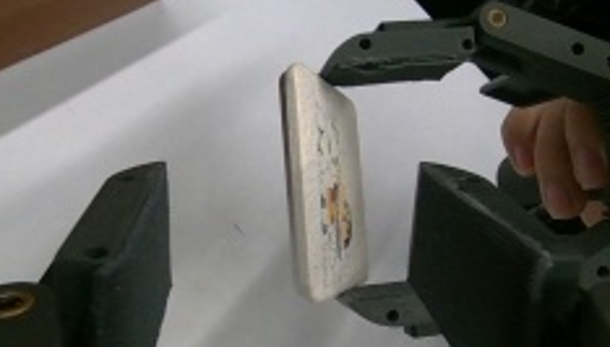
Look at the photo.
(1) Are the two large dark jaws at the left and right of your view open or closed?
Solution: The two large dark jaws are open, with a wide gap between them.
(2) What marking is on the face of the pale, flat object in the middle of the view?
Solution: A small orange and dark printed design
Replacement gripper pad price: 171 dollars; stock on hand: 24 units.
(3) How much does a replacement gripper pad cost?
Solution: A replacement gripper pad costs 171 dollars.
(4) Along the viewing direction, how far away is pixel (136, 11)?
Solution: 0.258 meters.
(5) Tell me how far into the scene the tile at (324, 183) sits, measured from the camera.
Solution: 0.145 meters.
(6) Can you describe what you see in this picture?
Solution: A pale, flat piece with a printed design is held on edge between the thin dark fingers of a gripper above a white surface, with two large dark jaws on either side and a person's fingers visible at the right.
